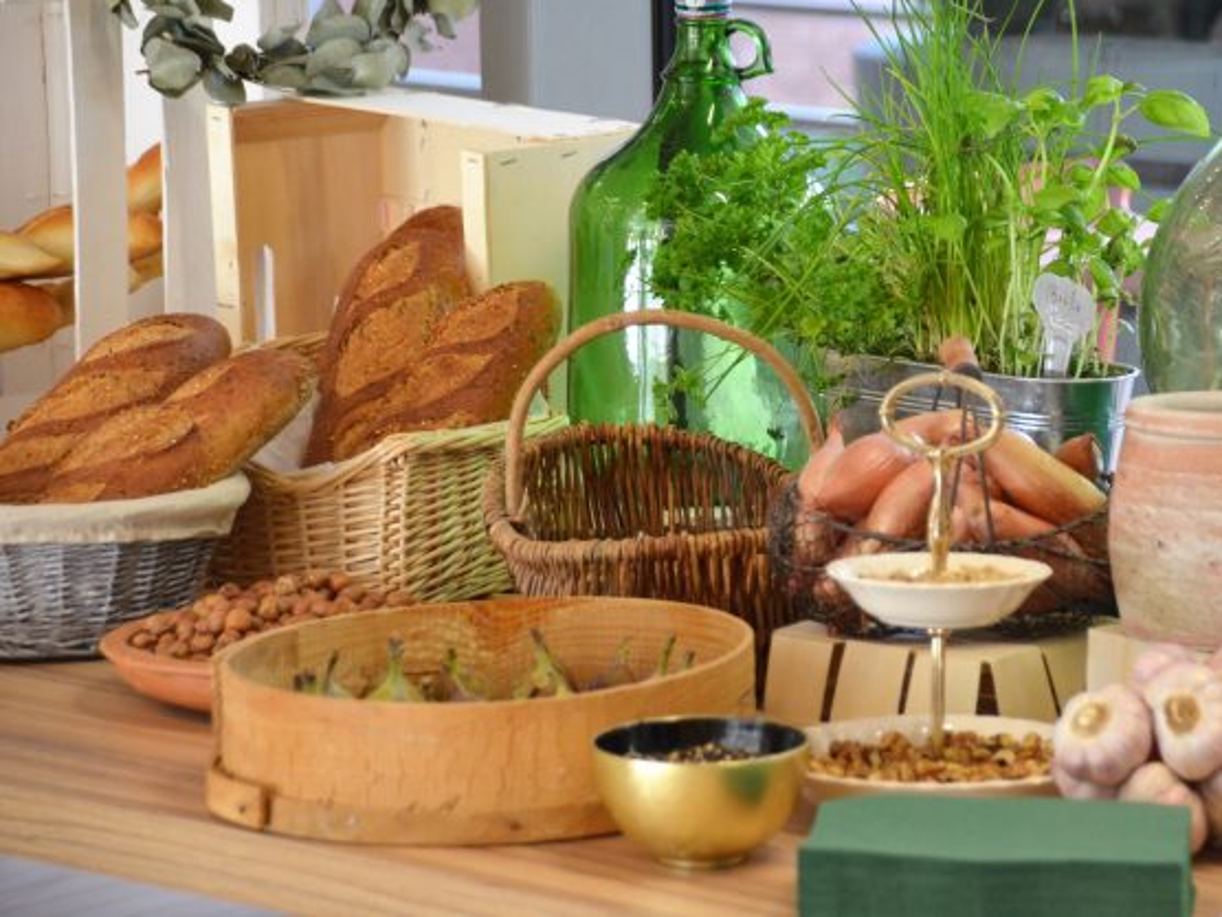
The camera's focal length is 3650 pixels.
Operator: Give me the depth of the white ceramic tiered stand at (926,577). (in meters)
Robot: 2.17 m.
Operator: Using depth, how far is the wooden crate at (379,183) from the white ceramic tiered stand at (926,577) (meters)?
Robot: 1.11 m.
Operator: farther from camera: the wooden crate at (379,183) or the surface at (1080,229)?
Robot: The wooden crate at (379,183).
Operator: Distance between the woven wicker basket at (379,511) and the clear green glass bottle at (636,242) please
(in meters)
Robot: 0.30 m.
Operator: how far is it the surface at (640,713) to the surface at (1080,229)
(in meters)
Robot: 0.60 m.
Operator: What's the camera depth reading for the clear green glass bottle at (636,242) (meters)?
Robot: 2.78 m.
